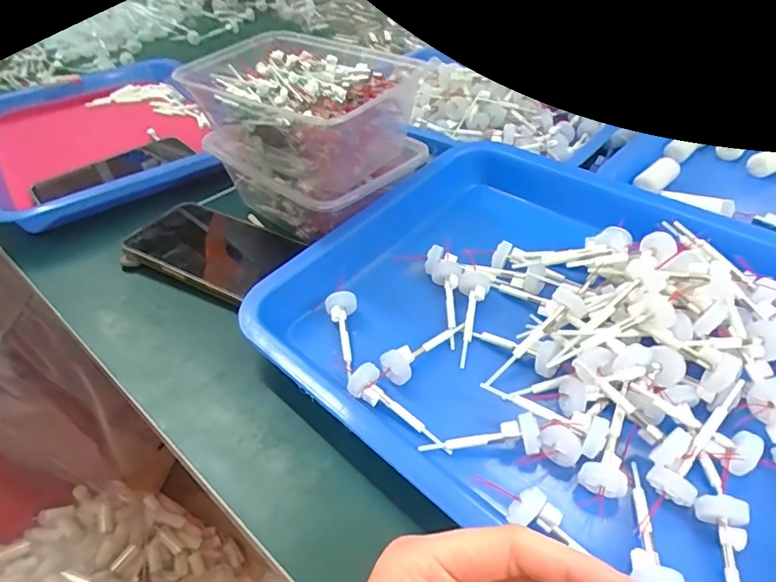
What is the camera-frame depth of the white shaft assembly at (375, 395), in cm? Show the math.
Edges: (367, 362), (448, 453)
Physical size across the line of sight ≈ 6.9 cm
Size in the image = √((448 − 367)² + (453 − 362)²) = 122 px
Focal length ≈ 520 px
Depth = focal length × physical size ÷ size in the image = 520 × 6.9 ÷ 122 = 29.4 cm
